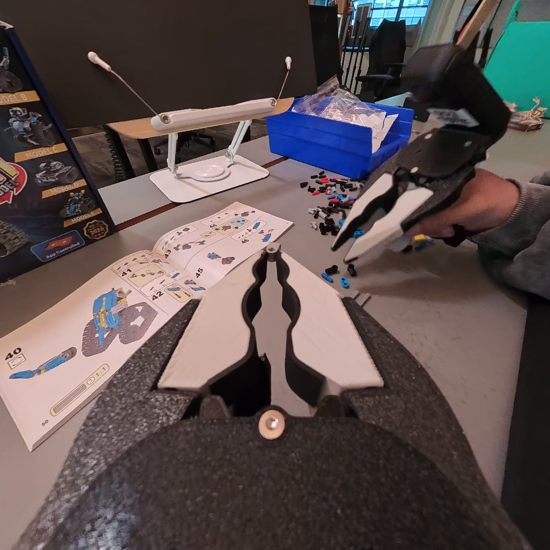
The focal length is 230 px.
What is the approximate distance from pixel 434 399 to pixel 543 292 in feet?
1.022

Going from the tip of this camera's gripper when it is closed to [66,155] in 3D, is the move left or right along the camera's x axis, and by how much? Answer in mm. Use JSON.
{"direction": "left", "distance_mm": 243}

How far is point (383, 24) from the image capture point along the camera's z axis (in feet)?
7.493

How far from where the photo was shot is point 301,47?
1.380 feet

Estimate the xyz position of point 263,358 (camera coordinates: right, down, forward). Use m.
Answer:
(-0.011, 0.081, 0.222)

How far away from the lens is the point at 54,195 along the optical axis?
28.0 cm

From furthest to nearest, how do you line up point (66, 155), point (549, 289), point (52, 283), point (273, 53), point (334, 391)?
point (273, 53)
point (52, 283)
point (66, 155)
point (549, 289)
point (334, 391)

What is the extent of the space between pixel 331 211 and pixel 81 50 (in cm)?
38.4

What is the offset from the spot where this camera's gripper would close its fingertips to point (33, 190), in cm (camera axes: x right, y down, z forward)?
(-27.5, -8.2, 11.0)

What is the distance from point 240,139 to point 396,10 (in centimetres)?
707.7

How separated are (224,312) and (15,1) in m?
0.413

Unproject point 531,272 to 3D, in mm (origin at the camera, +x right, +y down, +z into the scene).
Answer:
(280, -2, 253)

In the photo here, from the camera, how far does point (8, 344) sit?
0.749 ft

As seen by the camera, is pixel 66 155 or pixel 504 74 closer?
pixel 66 155

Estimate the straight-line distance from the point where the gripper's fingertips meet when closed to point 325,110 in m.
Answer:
0.541

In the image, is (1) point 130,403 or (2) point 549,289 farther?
(2) point 549,289

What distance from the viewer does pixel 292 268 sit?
115 millimetres

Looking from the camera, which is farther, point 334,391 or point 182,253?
point 182,253

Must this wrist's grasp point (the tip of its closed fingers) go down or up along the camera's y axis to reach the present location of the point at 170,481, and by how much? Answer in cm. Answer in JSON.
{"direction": "down", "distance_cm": 5.3}

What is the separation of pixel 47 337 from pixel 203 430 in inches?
11.14

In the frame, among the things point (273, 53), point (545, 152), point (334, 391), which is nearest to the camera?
point (334, 391)

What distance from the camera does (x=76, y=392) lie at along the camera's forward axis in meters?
0.198

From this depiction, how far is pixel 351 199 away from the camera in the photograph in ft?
1.418

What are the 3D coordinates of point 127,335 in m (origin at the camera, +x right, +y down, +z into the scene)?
(-0.146, 0.060, 0.229)

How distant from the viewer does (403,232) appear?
234 millimetres

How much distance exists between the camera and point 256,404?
0.641ft

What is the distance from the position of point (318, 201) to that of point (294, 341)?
40.2 cm
